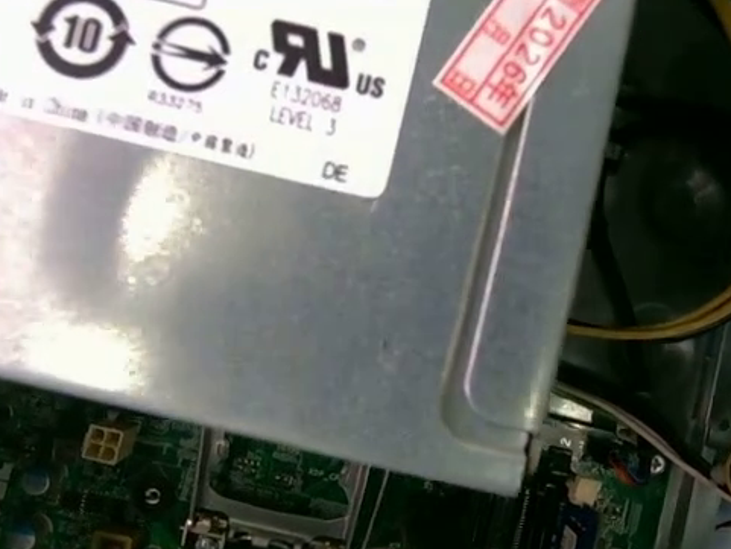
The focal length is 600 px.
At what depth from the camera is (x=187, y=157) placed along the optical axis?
0.046 meters

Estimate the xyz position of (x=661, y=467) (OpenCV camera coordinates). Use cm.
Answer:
(9.4, 6.2, 18.5)

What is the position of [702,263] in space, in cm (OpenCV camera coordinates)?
(11.7, -0.4, 20.1)

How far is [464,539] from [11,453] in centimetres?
14.0

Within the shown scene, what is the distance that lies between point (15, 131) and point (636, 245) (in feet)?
0.644

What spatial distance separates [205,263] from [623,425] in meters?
0.174

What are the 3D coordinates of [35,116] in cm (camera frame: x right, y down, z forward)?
(-2.5, -1.2, 4.7)

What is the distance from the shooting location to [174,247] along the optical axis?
46 millimetres

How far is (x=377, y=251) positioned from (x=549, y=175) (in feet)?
0.049

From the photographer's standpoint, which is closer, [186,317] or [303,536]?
[186,317]

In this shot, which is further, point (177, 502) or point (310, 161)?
point (177, 502)

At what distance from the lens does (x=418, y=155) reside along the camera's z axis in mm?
47

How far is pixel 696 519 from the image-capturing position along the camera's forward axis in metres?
0.191

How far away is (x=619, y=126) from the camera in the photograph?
20.2 cm

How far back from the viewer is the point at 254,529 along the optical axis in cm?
17.8

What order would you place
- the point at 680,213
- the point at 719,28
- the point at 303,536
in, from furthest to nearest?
1. the point at 680,213
2. the point at 303,536
3. the point at 719,28

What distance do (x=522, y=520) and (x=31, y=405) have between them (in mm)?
154

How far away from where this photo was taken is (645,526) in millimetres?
186

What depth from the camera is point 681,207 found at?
203 mm

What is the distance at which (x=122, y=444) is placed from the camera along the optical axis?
176mm

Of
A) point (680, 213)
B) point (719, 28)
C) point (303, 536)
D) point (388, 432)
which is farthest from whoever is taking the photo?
point (680, 213)

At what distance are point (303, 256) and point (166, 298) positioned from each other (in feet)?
0.035

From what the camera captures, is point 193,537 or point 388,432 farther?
point 193,537
